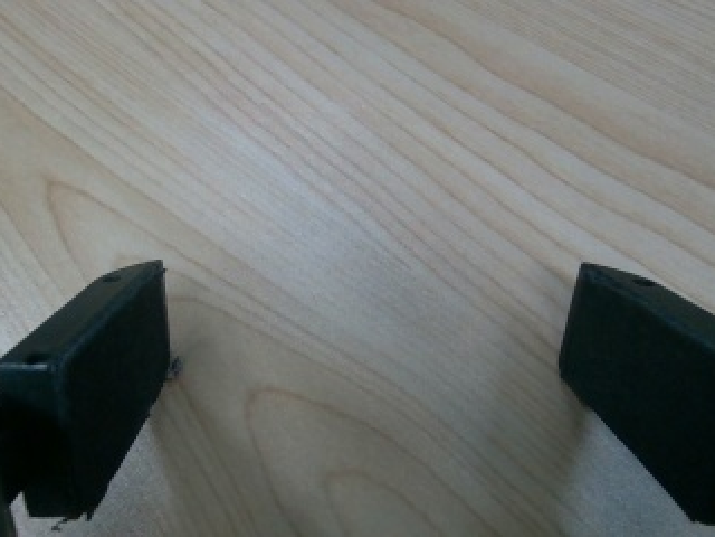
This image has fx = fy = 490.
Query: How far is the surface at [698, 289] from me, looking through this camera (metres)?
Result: 0.116 m
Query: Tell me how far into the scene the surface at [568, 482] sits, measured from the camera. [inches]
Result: 3.7 in
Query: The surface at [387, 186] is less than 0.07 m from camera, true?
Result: nope
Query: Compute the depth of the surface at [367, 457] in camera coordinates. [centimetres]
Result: 9.3 cm
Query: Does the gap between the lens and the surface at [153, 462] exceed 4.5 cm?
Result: yep
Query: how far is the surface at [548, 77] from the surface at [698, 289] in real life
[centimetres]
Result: 7.0 cm
